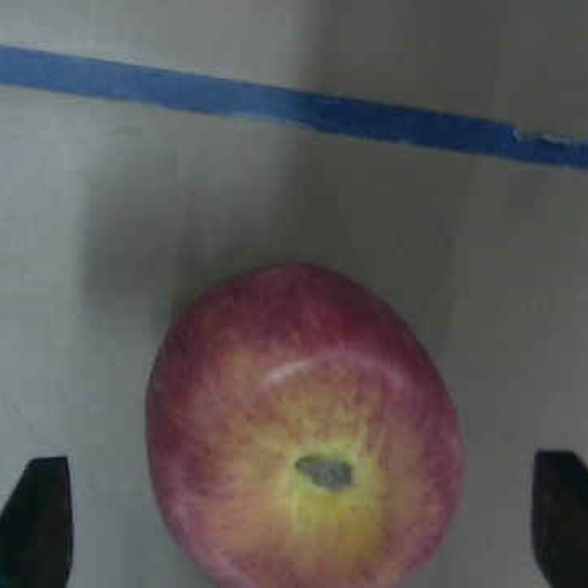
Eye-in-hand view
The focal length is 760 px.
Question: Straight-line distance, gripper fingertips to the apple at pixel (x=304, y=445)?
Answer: I'd put it at 0.006 metres.

